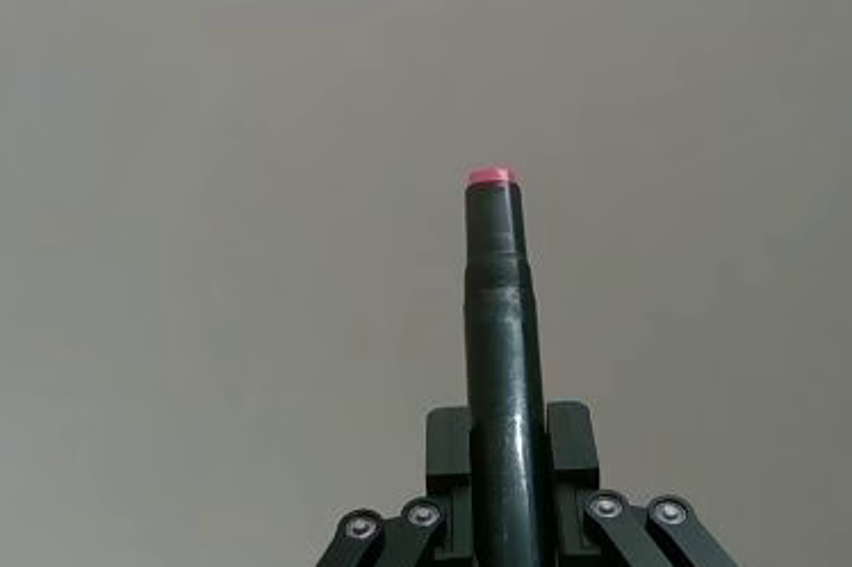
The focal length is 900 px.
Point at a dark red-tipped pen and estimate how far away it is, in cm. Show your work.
Position in the image: (502, 338)
Endpoints: (470, 392), (540, 388)
Size in the image = √((540 − 470)² + (392 − 388)²) = 70 px
Physical size ≈ 1.3 cm
Depth = focal length × physical size ÷ size in the image = 900 × 1.3 ÷ 70 = 16.7 cm
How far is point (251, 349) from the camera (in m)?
0.340
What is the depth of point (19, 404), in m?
0.367
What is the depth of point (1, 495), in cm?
37.3
